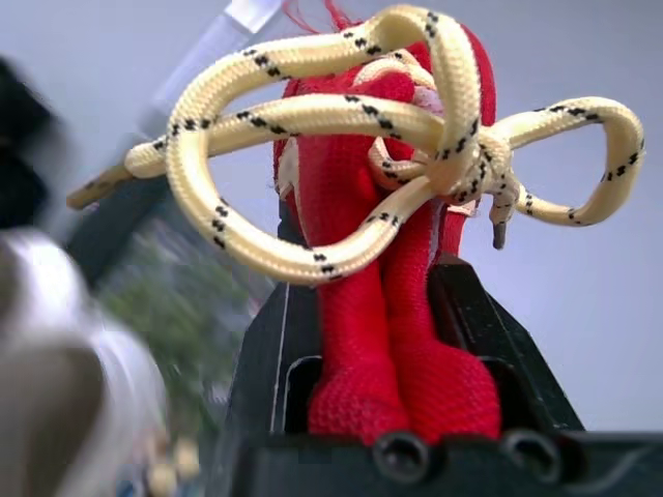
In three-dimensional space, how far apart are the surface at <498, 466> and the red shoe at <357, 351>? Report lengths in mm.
22mm
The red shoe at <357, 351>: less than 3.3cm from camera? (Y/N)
N
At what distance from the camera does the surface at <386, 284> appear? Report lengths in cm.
6.6cm
